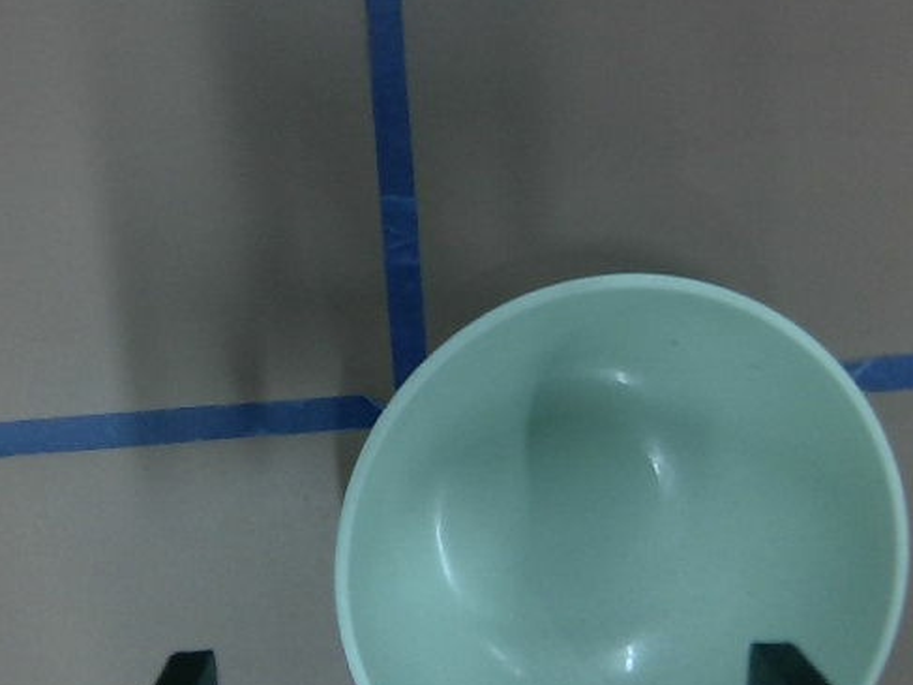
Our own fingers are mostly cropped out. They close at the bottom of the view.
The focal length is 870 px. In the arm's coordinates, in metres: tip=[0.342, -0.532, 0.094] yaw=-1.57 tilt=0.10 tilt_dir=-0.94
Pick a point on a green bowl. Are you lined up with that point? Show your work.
Green bowl: pixel (632, 481)
Where the gripper would land: (434, 551)
Error right in the image ~ 0.057 m
Error up in the image ~ 0.016 m
Image right, in the arm's axes = (cos(yaw), sin(yaw)) = (cos(-1.57), sin(-1.57)) = (0.001, -1.000)
Image up, in the arm's axes = (-sin(yaw), cos(yaw)) = (1.000, 0.001)
Move = error right * image right + error up * image up = 0.057 * (0.001, -1.000) + 0.016 * (1.000, 0.001) = (0.016, -0.057) m
Goal = tip + move = (0.342, -0.532) + (0.016, -0.057) = (0.358, -0.589) m
Length of the move = sqrt(0.016**2 + (-0.057)**2) = 0.059 m
Lined up (within 0.02 m)? 0.059 >= 0.02, so no
